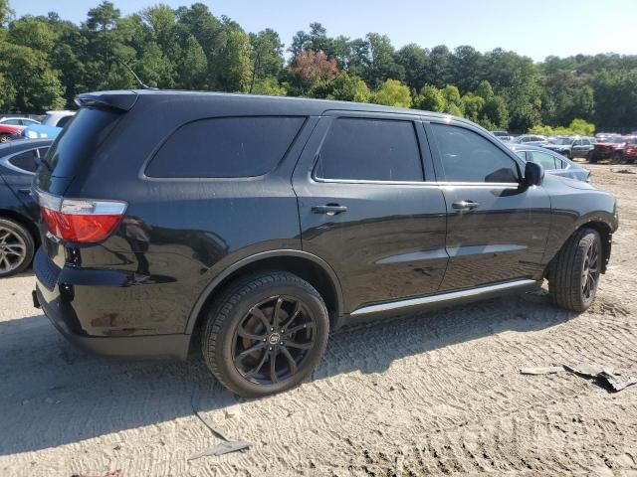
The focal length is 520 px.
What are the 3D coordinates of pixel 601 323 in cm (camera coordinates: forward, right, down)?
(459, 249, 75)

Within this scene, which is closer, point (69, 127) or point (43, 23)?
point (69, 127)

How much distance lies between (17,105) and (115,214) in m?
76.0

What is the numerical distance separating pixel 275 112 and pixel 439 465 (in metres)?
2.20

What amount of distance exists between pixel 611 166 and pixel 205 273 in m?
33.3

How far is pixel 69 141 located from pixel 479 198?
9.28 ft

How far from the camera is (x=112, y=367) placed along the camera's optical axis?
3.58 metres

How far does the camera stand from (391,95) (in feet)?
230

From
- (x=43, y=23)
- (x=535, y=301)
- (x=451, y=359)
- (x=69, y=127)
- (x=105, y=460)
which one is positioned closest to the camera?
(x=105, y=460)

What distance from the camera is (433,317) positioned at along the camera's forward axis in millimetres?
4621

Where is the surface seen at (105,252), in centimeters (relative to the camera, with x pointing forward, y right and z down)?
(266, -109, 7)

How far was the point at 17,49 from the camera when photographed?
62094 millimetres

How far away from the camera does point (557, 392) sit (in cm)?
339

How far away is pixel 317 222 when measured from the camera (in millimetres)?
3162

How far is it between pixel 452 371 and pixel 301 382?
3.58 feet

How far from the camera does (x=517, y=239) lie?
421cm

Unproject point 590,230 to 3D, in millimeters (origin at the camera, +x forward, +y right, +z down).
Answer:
(4770, 2493, -77)

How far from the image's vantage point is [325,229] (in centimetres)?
320

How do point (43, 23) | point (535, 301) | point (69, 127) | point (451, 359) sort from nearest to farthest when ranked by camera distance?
point (69, 127), point (451, 359), point (535, 301), point (43, 23)

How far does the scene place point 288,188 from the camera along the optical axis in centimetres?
311

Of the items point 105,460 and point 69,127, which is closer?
point 105,460

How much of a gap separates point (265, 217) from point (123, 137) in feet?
2.84

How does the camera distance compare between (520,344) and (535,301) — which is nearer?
(520,344)
